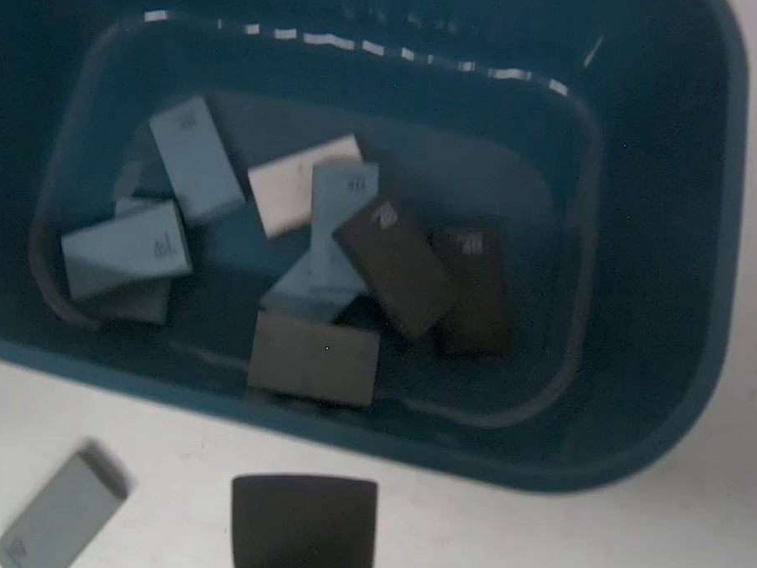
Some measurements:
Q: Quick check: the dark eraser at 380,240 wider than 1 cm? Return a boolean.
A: True
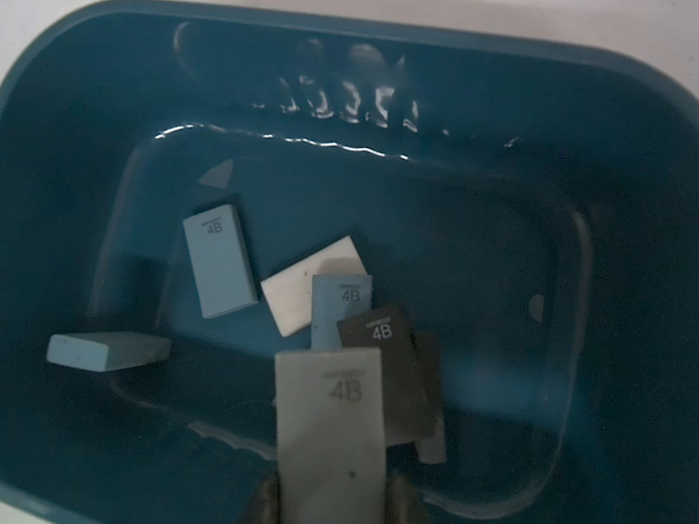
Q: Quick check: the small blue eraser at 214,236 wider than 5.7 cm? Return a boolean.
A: False
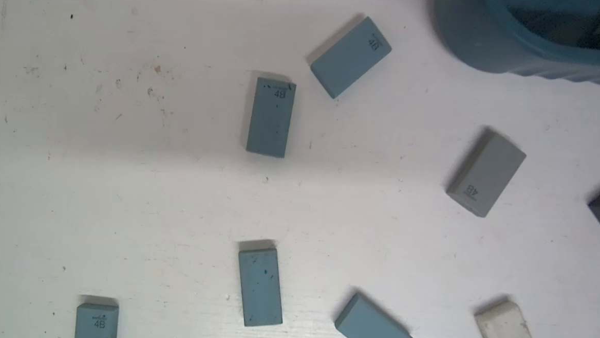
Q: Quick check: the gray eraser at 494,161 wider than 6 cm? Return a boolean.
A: False
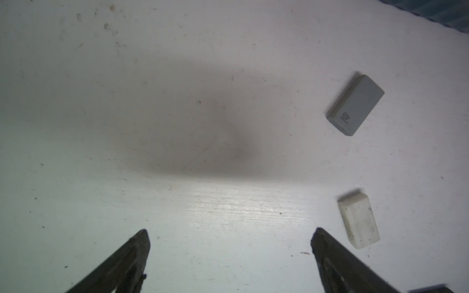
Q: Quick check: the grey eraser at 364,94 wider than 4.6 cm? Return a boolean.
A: False
